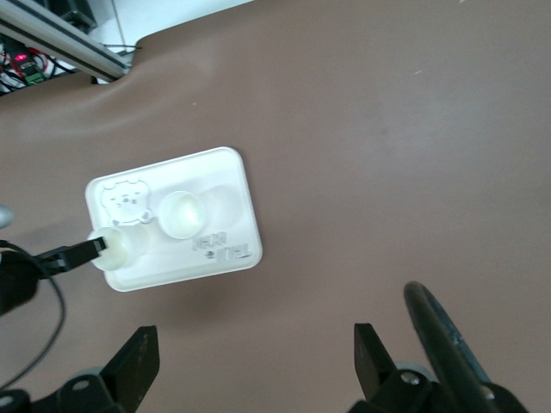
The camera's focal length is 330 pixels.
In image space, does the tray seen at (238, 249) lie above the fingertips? Yes
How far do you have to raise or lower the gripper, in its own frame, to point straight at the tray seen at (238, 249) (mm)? 66 millimeters down
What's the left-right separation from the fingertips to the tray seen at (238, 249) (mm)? 56 millimeters left
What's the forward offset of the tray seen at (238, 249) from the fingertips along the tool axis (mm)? Approximately 433 millimeters
